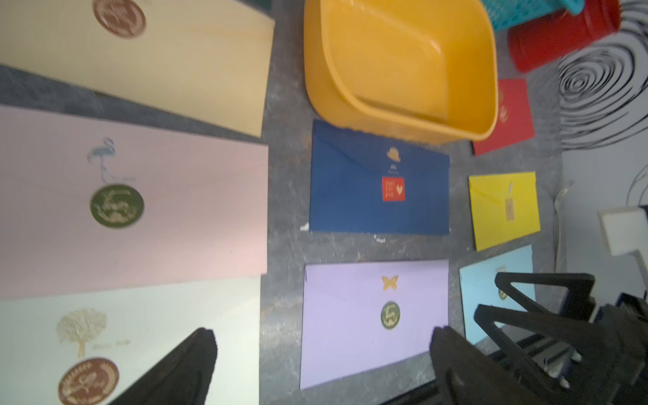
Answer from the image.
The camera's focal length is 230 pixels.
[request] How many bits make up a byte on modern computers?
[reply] Eight
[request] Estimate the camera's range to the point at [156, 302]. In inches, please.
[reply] Depth: 6.8 inches.
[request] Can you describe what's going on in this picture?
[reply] Envelopes in various colours and sizes are spread out on a grey surface, many decorated with stickers or small printed pictures. A yellow plastic bin sits near the top, with a red container and a coiled wire-like shape off to the right. Dark gripper parts show along the lower edge.
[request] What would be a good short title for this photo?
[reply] Colourful Decorated Envelopes and a Yellow Bin
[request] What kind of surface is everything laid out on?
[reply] A flat grey surface
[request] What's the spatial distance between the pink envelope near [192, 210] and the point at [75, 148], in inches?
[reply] It's about 3.1 inches.
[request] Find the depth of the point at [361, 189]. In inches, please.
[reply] 10.5 inches from the camera.
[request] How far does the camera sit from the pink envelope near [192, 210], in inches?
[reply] 7.3 inches.
